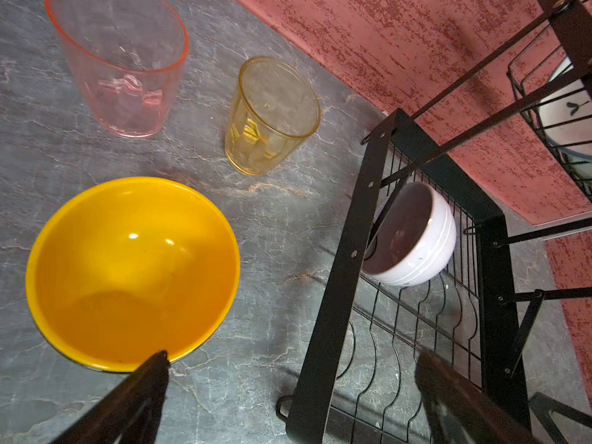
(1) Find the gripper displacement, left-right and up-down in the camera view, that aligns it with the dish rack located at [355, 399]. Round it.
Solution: right 7 centimetres; down 19 centimetres
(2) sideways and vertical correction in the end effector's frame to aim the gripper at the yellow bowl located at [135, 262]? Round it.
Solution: left 12 centimetres; down 3 centimetres
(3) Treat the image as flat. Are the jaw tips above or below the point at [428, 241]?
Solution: below
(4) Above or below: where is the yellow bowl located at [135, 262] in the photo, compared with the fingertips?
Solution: above
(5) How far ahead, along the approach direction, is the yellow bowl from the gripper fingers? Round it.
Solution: 10 centimetres
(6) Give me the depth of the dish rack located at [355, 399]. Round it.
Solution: 27 centimetres
